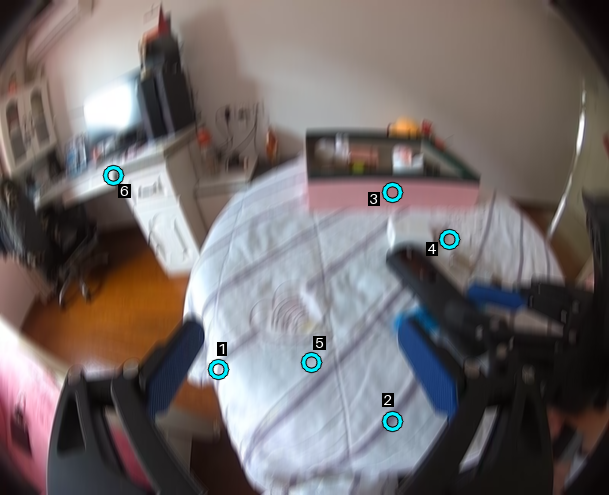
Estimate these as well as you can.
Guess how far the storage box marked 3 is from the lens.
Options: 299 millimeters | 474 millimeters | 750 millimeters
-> 299 millimeters
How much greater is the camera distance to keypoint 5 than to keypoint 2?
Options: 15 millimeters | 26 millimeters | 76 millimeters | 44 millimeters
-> 44 millimeters
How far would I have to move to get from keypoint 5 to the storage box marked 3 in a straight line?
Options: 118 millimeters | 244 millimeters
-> 244 millimeters
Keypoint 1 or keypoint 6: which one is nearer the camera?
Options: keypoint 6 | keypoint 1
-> keypoint 1
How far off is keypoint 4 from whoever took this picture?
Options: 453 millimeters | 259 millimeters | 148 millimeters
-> 259 millimeters
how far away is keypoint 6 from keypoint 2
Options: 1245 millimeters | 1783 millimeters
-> 1245 millimeters
